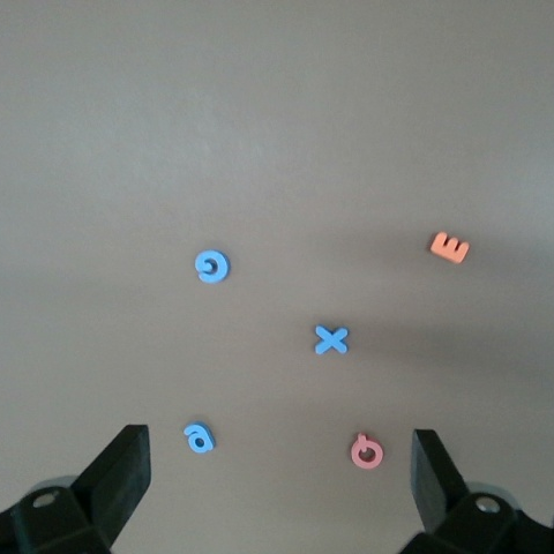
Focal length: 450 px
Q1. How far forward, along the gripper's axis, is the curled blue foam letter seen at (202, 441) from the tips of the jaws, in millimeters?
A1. The curled blue foam letter seen at (202, 441) is 308mm ahead.

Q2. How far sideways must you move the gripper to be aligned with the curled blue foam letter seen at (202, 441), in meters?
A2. 0.106m to the left to line up with the curled blue foam letter seen at (202, 441).

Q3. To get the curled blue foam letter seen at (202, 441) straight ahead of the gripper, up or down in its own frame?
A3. For pointing at the curled blue foam letter seen at (202, 441), the required vertical shift in the tool frame is down.

